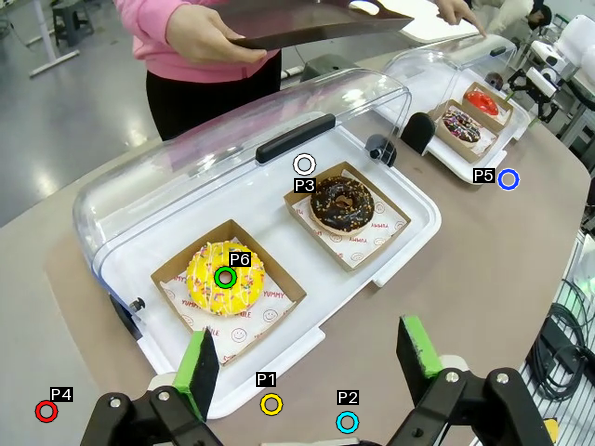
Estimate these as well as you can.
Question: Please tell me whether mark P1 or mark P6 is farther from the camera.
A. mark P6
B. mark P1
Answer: A. mark P6

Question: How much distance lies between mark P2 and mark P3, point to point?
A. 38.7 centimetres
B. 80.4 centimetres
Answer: A. 38.7 centimetres

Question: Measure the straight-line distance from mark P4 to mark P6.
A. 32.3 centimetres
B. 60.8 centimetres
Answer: A. 32.3 centimetres

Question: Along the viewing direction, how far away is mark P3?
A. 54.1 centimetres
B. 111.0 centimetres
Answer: A. 54.1 centimetres

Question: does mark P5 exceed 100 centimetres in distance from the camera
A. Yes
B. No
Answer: B. No

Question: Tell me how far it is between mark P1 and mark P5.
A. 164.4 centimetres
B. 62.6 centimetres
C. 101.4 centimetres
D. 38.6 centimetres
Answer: B. 62.6 centimetres

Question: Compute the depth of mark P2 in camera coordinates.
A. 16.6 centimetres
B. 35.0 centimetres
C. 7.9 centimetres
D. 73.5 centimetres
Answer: B. 35.0 centimetres

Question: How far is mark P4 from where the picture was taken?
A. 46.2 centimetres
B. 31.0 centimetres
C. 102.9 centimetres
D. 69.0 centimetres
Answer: B. 31.0 centimetres

